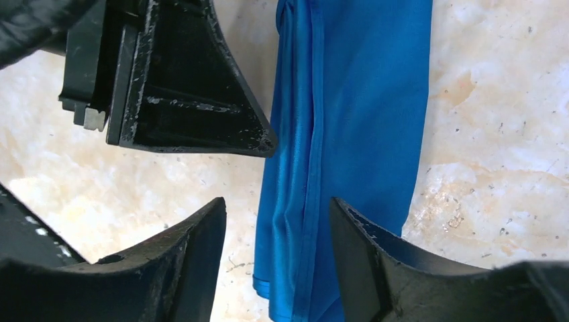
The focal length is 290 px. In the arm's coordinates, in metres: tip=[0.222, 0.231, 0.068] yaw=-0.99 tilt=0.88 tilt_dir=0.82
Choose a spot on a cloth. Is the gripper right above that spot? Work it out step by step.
Cloth: pixel (352, 82)
Where the gripper would land: (291, 195)
Error right in the image ≈ 0.036 m
Error up in the image ≈ 0.069 m
Image right, in the arm's axes = (cos(yaw), sin(yaw)) = (cos(-0.99), sin(-0.99)) = (0.549, -0.836)
Image up, in the arm's axes = (-sin(yaw), cos(yaw)) = (0.836, 0.549)
Move = error right * image right + error up * image up = 0.036 * (0.549, -0.836) + 0.069 * (0.836, 0.549) = (0.077, 0.008) m
Target = tip + move = (0.222, 0.231) + (0.077, 0.008) = (0.299, 0.239) m
Length of the move = sqrt(0.077^2 + 0.008^2) = 0.077 m
Lined up (within 0.02 m)? 0.077 >= 0.02, so no
